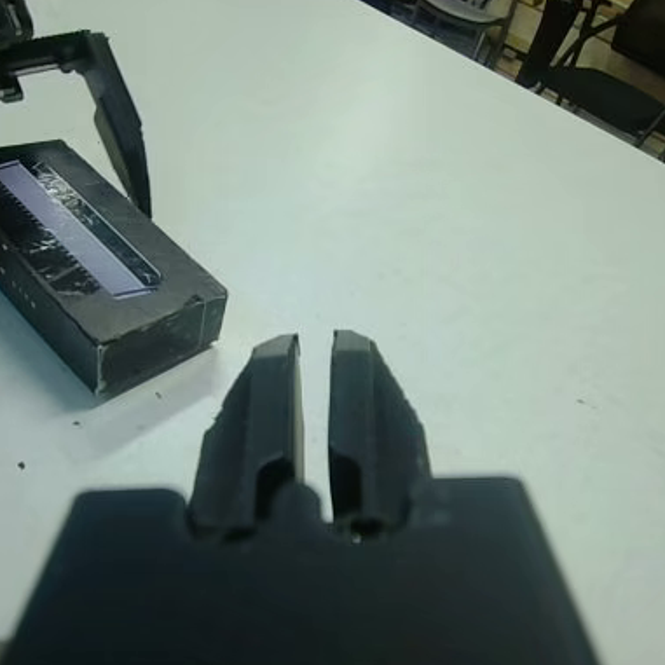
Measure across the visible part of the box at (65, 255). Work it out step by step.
Physical size ≈ 6.0 cm
Opposite edges: (16, 305), (123, 198)
Size in the image = √((123 − 16)² + (305 − 198)²) = 151 px
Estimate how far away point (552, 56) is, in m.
2.076
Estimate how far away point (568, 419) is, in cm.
22.7
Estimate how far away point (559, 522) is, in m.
0.189
